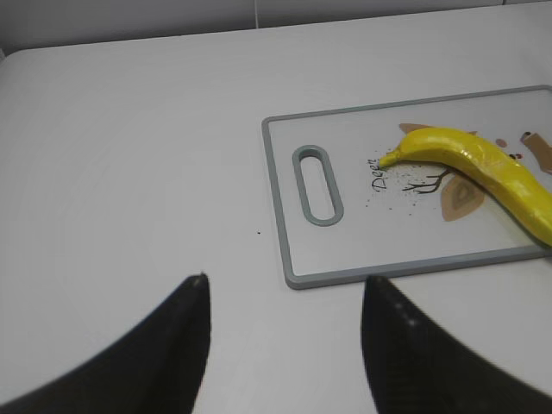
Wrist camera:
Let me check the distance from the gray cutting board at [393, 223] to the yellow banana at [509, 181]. around 11.1cm
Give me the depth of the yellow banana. around 39.6cm
